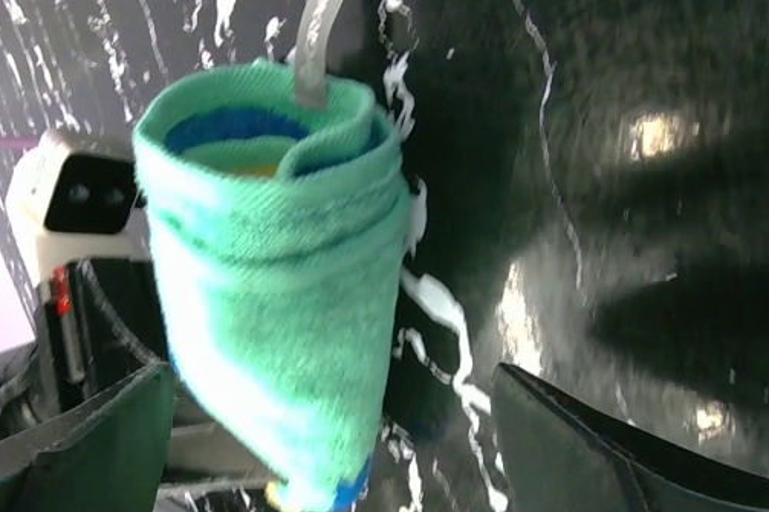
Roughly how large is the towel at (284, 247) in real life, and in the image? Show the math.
True span ≈ 14.9 cm
Opposite edges: (251, 65), (333, 511)
Span in pixels = √((333 − 251)² + (511 − 65)²) = 453 px
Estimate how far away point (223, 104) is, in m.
0.172
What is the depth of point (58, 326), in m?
0.251
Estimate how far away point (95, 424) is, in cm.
10.3
